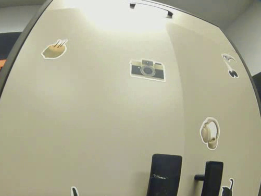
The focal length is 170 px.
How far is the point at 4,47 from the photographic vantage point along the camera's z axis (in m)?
0.695

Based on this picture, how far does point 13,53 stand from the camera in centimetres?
22.6

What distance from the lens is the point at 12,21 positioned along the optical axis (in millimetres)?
807

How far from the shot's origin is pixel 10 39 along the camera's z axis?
0.733 metres

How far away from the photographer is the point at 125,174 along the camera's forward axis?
0.183m

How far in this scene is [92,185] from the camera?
0.165m

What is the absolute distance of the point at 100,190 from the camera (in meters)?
0.165

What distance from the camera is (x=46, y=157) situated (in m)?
0.168
